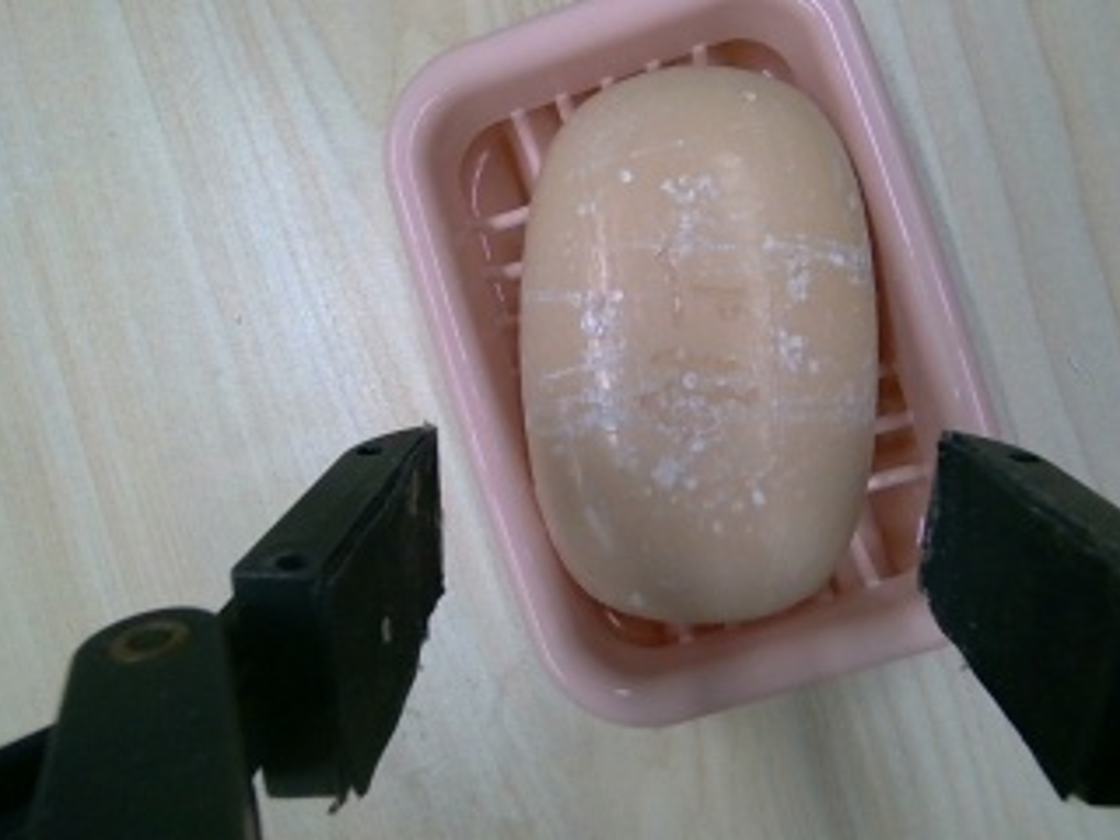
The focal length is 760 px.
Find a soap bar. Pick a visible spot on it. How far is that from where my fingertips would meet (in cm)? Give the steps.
Where the fingertips would meet: at (668, 463), depth ≈ 11.2 cm
Soap bar: at (698, 344), depth ≈ 11.4 cm
Ahead = object depth − fingertip depth = 11.4 − 11.2 = 0.2 cm
Right of the fingertips ≈ 0.5 cm
Down from the fingertips ≈ -1.8 cm
Total distance = √(ahead² + right² + down²) = √(0.2² + 0.5² + (-1.8)²) = 1.9 cm
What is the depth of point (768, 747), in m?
0.158
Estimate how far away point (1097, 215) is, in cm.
15.2
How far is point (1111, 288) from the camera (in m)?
0.152
